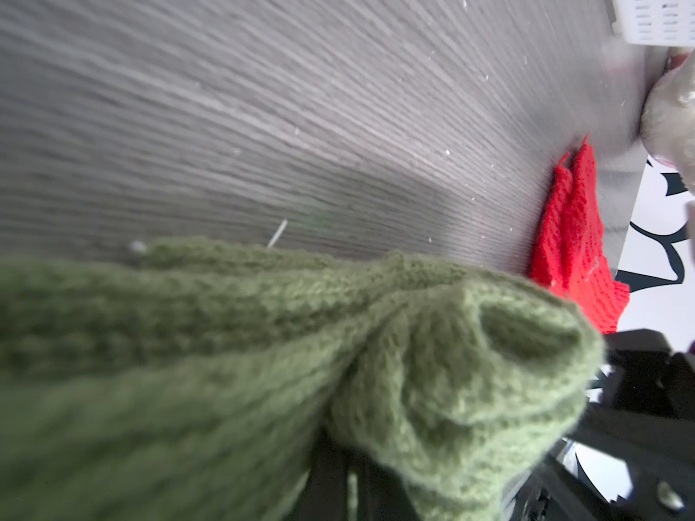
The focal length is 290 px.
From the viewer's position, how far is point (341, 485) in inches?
2.44

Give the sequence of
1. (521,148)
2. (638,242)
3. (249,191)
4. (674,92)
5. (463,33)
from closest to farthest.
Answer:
1. (249,191)
2. (463,33)
3. (521,148)
4. (674,92)
5. (638,242)

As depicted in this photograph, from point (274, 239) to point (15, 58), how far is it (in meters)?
0.048

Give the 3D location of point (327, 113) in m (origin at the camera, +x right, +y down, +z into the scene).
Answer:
(-0.005, -0.035, 0.073)

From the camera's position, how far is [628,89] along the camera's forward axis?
291mm

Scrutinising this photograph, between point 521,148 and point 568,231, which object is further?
point 568,231

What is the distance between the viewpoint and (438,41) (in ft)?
0.307

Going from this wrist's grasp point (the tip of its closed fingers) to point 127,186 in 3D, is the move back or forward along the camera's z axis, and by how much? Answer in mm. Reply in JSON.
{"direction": "back", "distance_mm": 46}

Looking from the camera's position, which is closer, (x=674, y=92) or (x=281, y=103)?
(x=281, y=103)

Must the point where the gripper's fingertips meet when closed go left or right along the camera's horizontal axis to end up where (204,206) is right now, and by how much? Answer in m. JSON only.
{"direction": "left", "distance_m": 0.028}

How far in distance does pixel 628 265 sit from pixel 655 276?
0.133 ft

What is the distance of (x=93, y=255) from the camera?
0.050m

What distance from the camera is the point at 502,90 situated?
127 mm

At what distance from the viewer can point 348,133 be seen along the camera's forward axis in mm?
78

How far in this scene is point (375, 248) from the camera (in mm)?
96

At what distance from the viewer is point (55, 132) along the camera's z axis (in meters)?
0.043

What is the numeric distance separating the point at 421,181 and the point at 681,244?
71.6cm

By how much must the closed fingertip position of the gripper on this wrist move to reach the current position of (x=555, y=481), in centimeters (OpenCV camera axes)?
(8.9, 4.0, 3.1)

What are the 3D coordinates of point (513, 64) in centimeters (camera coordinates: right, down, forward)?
(7.3, -8.1, 12.8)

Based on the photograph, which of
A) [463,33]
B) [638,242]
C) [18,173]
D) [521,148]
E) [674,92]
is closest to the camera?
[18,173]

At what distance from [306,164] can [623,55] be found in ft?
1.108

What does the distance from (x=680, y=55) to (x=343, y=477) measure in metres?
0.635

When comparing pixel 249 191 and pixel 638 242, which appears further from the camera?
pixel 638 242

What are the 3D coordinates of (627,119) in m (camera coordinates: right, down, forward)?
(0.310, -0.147, 0.322)

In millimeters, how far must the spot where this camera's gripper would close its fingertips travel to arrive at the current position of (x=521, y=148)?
148

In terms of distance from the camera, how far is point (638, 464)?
107mm

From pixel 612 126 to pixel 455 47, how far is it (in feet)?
0.936
